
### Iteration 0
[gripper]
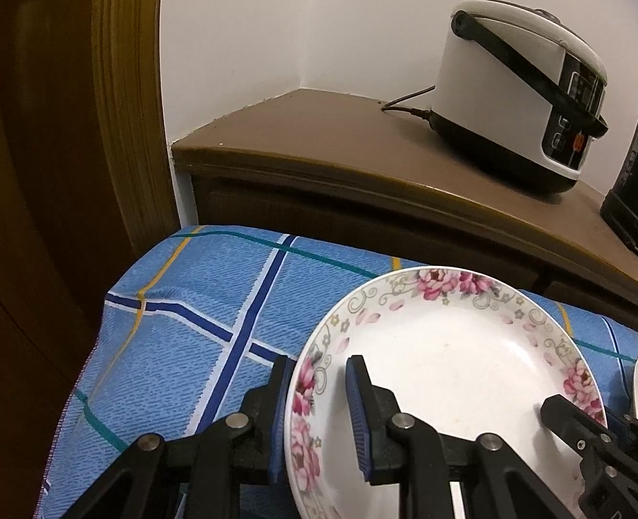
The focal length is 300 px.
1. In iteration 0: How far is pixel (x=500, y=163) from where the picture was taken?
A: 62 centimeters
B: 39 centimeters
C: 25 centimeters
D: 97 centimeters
C

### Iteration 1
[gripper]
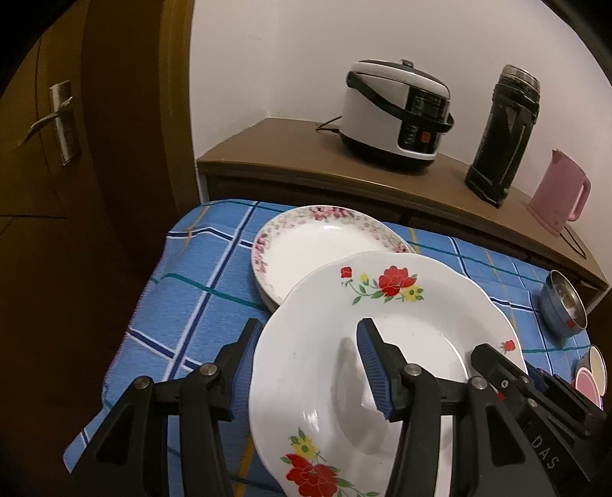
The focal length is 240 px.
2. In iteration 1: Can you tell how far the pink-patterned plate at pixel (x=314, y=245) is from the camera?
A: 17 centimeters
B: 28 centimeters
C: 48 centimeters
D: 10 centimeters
B
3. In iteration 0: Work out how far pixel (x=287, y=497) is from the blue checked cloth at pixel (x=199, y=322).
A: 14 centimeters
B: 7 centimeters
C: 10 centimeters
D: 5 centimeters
C

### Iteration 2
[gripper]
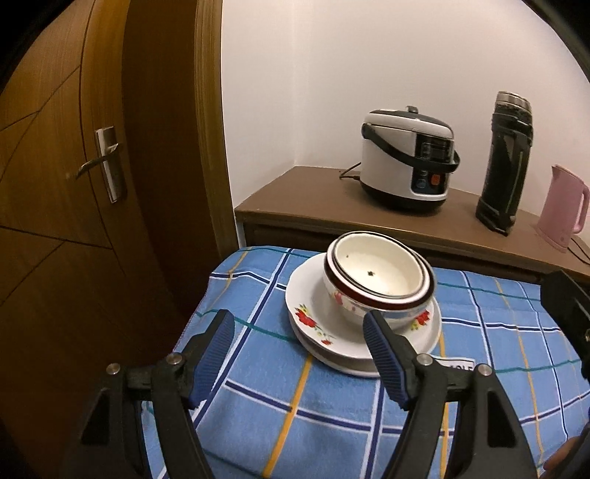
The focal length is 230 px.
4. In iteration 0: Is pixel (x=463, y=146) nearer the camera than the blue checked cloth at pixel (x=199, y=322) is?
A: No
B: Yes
A
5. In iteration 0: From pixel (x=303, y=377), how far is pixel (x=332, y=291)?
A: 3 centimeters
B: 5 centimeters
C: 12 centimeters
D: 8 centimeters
D
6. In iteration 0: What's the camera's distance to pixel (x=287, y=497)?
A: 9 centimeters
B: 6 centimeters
A
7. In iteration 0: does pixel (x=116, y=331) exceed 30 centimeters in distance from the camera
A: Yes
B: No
B
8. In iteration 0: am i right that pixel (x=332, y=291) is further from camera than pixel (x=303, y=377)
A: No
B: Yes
B
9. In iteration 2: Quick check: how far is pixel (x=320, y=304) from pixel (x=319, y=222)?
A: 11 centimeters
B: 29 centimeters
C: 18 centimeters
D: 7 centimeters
C
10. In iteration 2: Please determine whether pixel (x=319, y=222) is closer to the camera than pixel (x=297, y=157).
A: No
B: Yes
B
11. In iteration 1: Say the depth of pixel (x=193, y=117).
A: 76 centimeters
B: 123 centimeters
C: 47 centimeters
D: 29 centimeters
D
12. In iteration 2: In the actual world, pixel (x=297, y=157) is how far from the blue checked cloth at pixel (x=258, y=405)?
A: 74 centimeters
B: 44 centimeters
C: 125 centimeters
A
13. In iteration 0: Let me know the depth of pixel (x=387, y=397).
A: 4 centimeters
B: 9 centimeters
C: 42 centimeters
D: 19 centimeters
B
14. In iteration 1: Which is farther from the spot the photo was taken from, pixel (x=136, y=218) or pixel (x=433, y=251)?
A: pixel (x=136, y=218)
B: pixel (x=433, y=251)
A
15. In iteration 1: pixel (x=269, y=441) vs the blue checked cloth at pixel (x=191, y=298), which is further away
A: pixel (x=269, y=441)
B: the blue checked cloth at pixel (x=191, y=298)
B
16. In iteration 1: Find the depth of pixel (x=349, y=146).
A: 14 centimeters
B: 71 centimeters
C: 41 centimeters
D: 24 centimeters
C
